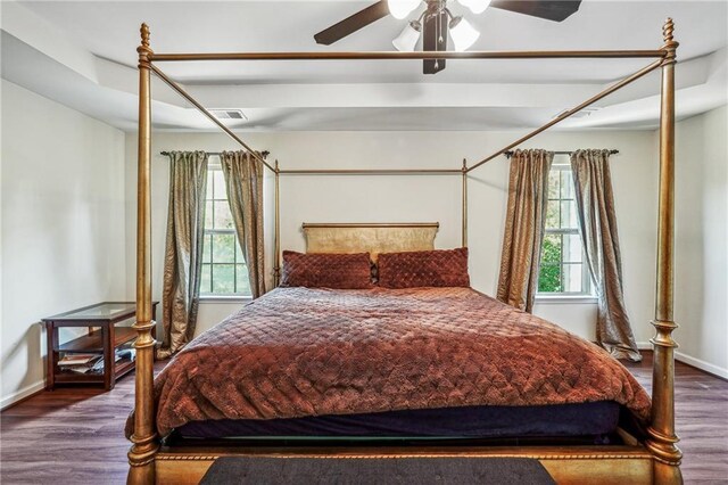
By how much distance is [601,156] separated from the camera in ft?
11.0

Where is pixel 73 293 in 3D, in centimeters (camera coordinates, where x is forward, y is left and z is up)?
(301, 254, -44)

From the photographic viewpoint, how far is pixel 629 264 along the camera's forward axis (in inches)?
138

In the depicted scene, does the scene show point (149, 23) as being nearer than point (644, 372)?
Yes

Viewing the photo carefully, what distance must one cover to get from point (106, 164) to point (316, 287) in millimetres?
2491

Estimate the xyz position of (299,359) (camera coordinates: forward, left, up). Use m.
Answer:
(1.27, 0.24, -0.43)

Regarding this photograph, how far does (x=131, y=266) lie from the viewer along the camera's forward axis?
357 cm

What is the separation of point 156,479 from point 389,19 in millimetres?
2529

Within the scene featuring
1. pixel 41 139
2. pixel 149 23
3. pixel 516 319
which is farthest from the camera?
pixel 41 139

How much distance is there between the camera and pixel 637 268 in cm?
351

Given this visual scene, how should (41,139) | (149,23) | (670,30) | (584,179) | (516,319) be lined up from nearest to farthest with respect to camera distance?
(670,30) → (516,319) → (149,23) → (41,139) → (584,179)

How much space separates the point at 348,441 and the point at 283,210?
2610mm

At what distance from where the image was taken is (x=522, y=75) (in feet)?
9.11

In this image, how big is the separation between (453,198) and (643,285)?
2.12 meters

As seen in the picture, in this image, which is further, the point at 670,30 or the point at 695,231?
the point at 695,231

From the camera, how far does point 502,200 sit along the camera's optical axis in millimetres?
3545

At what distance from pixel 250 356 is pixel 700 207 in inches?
156

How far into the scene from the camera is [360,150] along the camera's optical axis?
3.54m

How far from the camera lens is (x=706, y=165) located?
3.03 m

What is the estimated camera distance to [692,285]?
3180mm

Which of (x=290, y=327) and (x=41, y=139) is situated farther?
(x=41, y=139)

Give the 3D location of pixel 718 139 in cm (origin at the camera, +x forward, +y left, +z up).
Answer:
(293, -302, 88)

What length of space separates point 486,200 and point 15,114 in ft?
13.0
